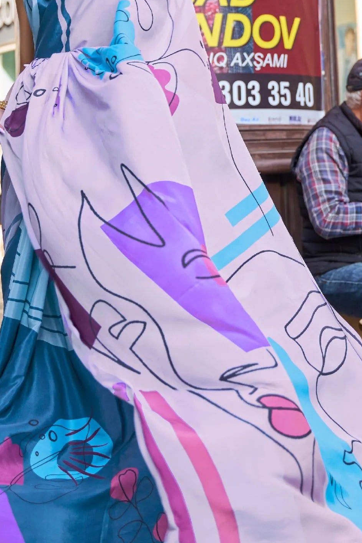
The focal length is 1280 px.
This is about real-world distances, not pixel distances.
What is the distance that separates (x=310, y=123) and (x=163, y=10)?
155 inches

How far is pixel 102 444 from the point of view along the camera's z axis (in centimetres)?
297

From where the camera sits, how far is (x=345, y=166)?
516cm

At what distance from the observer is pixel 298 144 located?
22.5 feet

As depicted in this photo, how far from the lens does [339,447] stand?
9.50 ft

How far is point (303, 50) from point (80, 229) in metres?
4.35

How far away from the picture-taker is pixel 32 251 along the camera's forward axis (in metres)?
3.16

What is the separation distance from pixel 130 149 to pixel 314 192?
2316 mm

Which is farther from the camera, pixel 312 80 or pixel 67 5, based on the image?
pixel 312 80

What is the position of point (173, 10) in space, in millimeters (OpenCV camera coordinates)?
(-19, -656, 3202)

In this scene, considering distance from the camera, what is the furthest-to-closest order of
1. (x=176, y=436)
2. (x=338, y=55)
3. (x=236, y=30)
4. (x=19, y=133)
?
(x=338, y=55) > (x=236, y=30) > (x=19, y=133) > (x=176, y=436)

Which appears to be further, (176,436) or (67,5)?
(67,5)

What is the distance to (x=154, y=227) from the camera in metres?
2.79

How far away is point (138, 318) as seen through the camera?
2.75 meters

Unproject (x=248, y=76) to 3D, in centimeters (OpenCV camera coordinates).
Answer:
(36, -103, 675)

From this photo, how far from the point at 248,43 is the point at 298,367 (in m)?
4.03

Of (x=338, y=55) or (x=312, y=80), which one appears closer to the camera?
(x=312, y=80)

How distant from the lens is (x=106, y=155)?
2.91 metres

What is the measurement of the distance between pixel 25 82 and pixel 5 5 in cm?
1918

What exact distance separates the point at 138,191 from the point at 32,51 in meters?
0.91

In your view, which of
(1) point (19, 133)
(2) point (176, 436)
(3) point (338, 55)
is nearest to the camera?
(2) point (176, 436)

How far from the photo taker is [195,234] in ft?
9.27

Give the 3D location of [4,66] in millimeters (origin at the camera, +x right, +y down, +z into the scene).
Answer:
(-3158, -3666, 22804)
